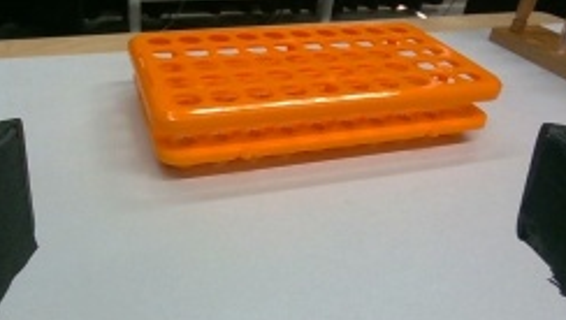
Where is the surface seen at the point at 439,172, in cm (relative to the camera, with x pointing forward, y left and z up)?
(34.9, -10.3, -0.8)

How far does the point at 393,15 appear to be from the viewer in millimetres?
2704

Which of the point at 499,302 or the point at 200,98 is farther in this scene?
the point at 200,98

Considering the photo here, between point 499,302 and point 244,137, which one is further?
point 244,137

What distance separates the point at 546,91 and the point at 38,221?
0.44 m

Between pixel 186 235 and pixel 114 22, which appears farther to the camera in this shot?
pixel 114 22

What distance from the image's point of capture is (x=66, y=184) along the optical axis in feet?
0.95

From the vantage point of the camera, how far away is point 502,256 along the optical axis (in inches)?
11.36

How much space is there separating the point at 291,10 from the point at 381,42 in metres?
2.15

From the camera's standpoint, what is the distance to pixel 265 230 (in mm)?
280

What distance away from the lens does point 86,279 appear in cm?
23.5

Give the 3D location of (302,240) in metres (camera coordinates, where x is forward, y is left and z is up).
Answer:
(0.278, -0.010, -0.043)

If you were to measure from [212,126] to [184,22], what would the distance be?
2.05m

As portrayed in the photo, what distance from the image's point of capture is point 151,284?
0.24 metres

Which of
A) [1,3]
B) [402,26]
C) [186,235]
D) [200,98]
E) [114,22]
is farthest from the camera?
[114,22]

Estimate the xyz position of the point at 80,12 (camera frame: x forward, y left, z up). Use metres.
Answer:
(1.595, 0.680, 0.492)

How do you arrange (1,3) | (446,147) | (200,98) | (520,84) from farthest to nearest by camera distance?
(1,3) → (520,84) → (446,147) → (200,98)

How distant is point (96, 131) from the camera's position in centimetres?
33.9

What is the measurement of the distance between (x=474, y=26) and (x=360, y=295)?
21.30 inches

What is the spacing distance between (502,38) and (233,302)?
466 mm

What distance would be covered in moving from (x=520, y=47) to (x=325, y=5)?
151.3 cm

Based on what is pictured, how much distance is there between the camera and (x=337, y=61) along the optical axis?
1.191ft

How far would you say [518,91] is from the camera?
0.47 m
